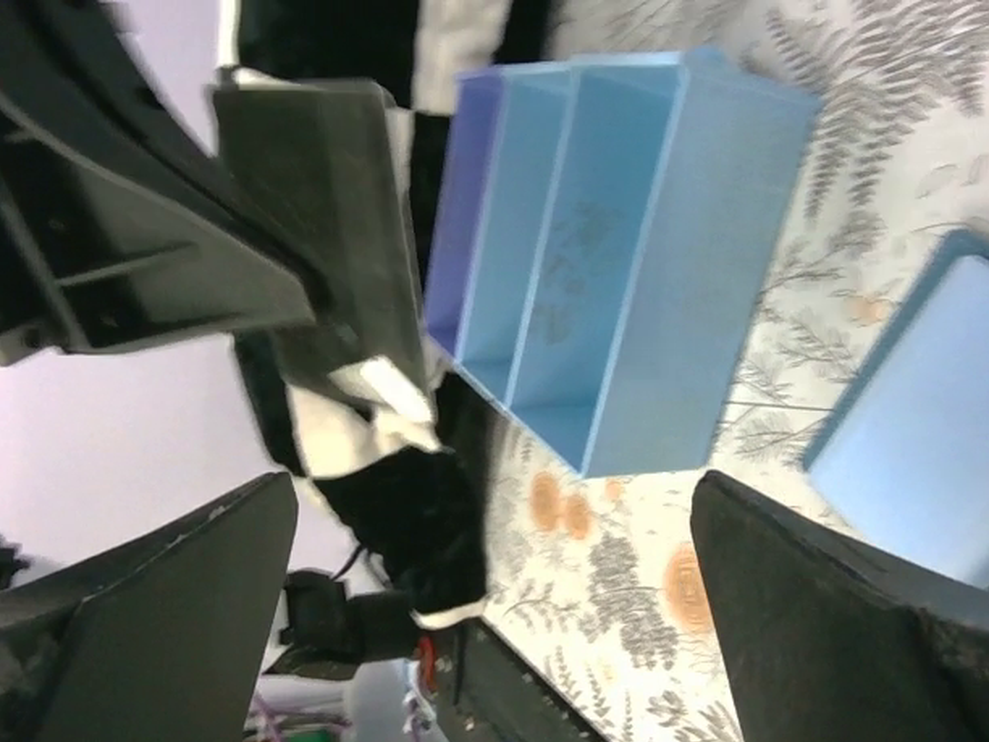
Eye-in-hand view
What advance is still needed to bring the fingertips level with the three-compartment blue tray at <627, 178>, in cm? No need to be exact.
around 21 cm

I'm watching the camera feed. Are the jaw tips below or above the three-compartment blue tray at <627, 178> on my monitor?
below

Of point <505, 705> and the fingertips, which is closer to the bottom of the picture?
point <505, 705>

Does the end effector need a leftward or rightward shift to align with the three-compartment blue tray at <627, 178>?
right

